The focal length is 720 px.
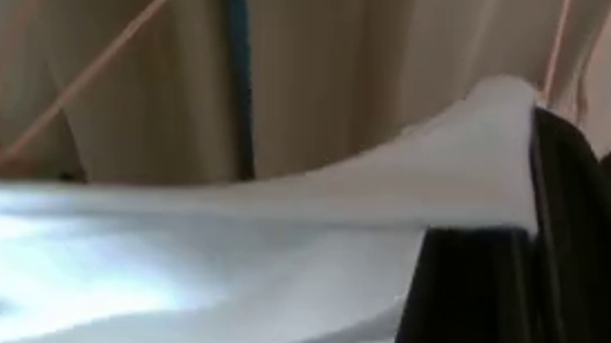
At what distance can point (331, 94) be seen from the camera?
0.960 metres

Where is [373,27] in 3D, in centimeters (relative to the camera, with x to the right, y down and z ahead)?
(8.0, -16.3, 82.4)

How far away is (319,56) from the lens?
2.894 ft

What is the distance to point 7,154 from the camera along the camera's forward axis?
4.406 feet

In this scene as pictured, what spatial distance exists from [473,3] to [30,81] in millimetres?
712

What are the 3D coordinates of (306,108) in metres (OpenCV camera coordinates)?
(0.007, -0.082, 0.966)

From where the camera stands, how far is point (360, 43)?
0.877 metres

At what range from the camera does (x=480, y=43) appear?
2.721ft

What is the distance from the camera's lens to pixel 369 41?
85.6cm

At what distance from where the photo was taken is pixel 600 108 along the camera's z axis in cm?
79.8

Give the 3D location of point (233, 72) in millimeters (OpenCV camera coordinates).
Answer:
(-84, -124, 949)

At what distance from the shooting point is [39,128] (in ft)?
4.279

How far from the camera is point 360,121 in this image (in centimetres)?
98.8
